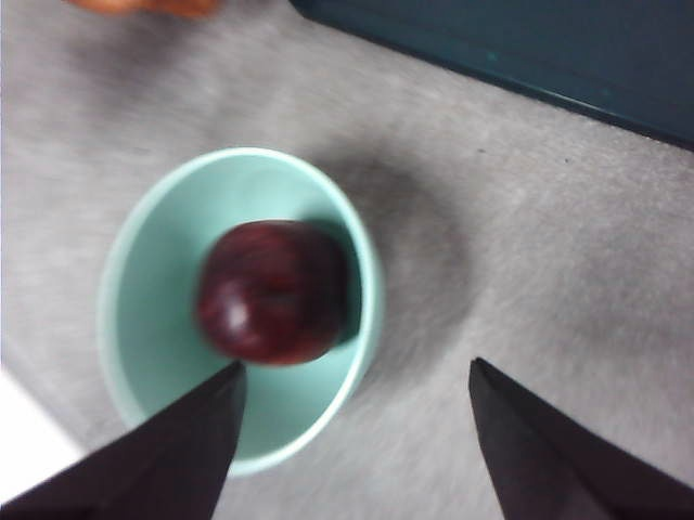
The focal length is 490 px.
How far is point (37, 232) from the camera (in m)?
0.314
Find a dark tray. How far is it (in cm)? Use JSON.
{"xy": [543, 43], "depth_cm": 20.2}
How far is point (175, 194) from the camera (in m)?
0.195
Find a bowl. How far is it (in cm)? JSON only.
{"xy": [145, 276], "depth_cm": 20.1}
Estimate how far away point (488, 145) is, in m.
0.208
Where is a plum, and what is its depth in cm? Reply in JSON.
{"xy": [277, 290], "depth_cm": 17.2}
